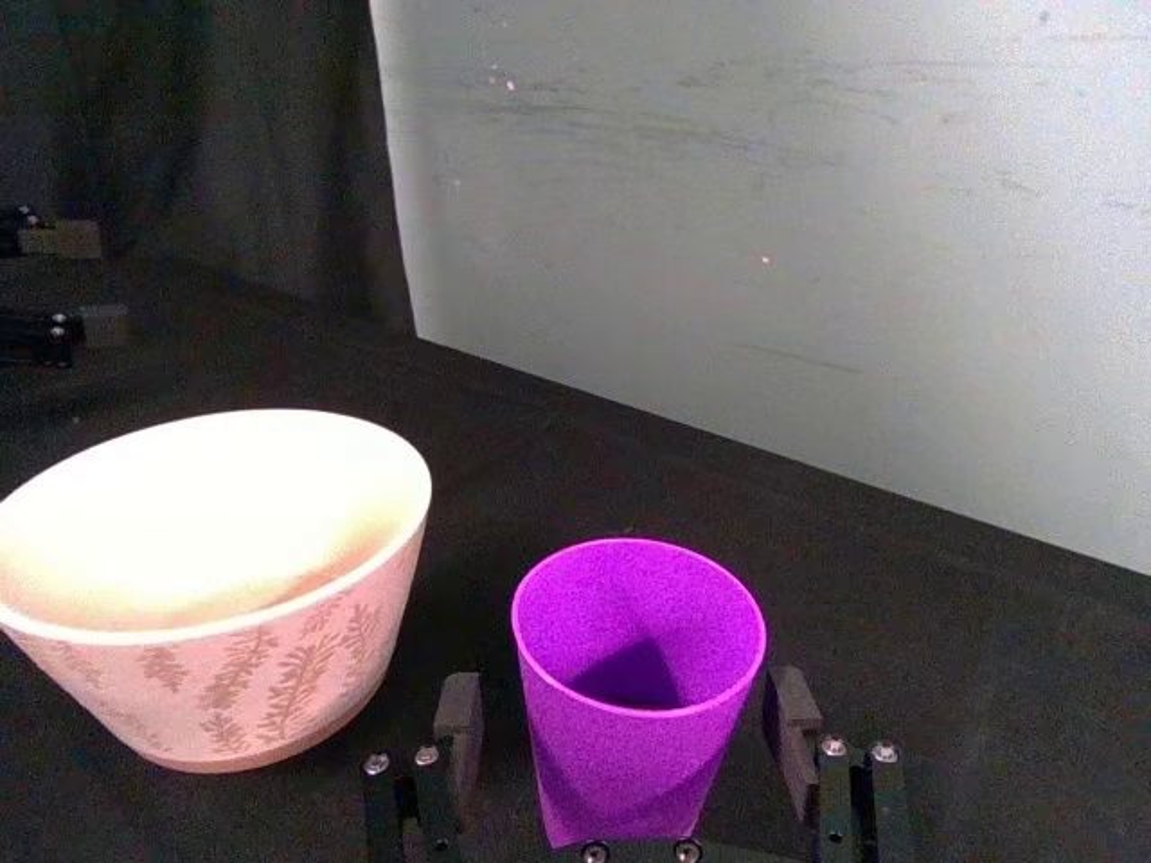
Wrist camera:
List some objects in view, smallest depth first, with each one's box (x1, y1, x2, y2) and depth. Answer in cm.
- pink bowl: [0, 410, 432, 773], 19.5 cm
- purple plastic cup: [513, 539, 768, 849], 21.9 cm

